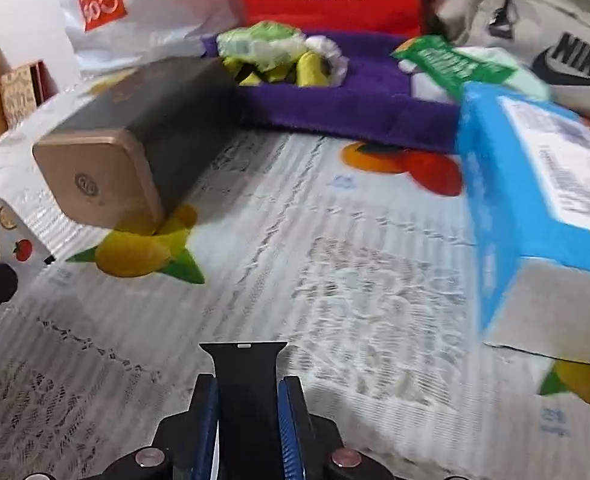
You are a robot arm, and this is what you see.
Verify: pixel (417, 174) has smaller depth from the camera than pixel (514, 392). Nope.
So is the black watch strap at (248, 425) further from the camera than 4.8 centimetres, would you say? Yep.
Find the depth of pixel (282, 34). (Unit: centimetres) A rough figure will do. ~29 centimetres.
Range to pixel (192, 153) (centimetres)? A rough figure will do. ~21 centimetres.
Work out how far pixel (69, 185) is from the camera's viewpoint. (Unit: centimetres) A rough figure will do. ~19 centimetres.
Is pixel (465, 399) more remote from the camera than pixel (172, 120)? Nope.
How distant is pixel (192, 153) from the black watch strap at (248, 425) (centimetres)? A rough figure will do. ~16 centimetres.
